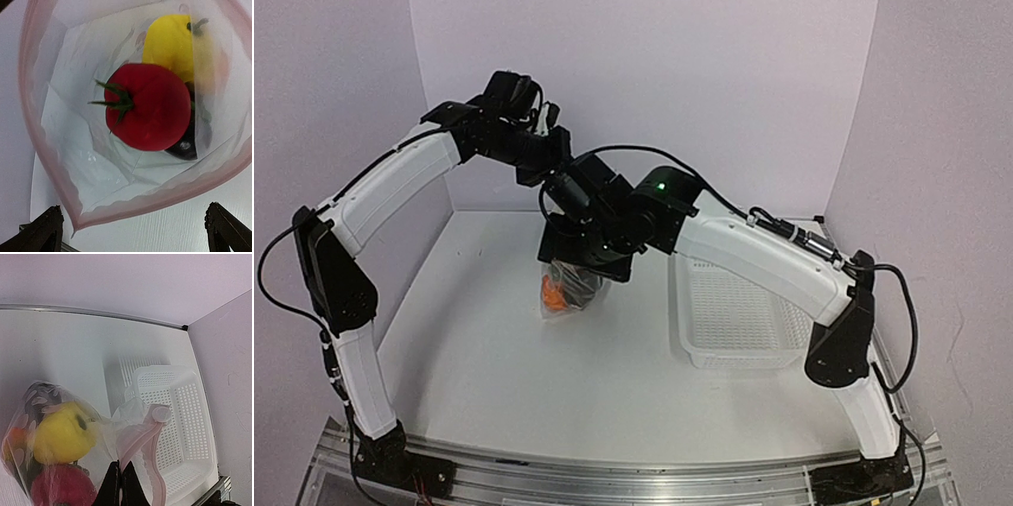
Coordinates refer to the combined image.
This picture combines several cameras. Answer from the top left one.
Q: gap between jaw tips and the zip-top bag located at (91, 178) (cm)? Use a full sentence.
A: The zip-top bag located at (91, 178) lies roughly 33.6 centimeters from the fingertips.
